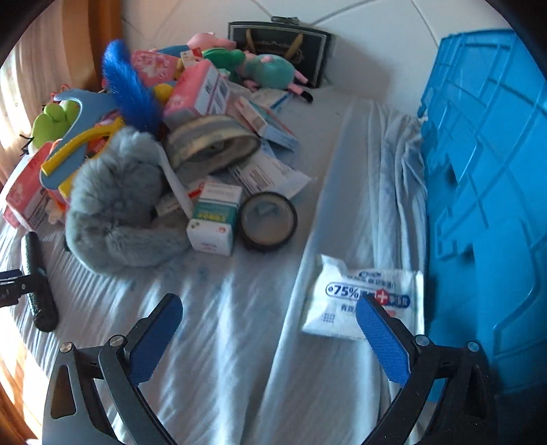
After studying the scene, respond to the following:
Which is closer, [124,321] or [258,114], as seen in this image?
[124,321]

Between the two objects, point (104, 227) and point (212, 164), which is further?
point (212, 164)

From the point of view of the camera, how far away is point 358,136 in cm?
32.6

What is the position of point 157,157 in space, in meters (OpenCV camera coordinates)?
(-0.105, -0.071, 0.168)

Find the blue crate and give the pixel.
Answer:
[485, 170]

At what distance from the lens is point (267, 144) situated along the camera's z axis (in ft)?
0.830

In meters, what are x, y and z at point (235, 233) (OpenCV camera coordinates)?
(-0.031, -0.001, 0.190)

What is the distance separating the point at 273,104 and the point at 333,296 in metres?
0.342

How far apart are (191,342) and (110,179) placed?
15.0 centimetres

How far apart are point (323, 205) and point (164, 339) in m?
0.192

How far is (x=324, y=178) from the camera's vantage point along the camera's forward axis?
237 millimetres

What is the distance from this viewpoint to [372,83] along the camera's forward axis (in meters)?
0.465

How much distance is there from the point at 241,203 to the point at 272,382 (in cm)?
15.7

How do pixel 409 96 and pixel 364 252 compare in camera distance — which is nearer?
pixel 364 252

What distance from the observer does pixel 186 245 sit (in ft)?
0.586

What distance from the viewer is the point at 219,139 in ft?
0.611

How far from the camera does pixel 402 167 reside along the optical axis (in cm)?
28.4

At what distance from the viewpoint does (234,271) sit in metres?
0.181
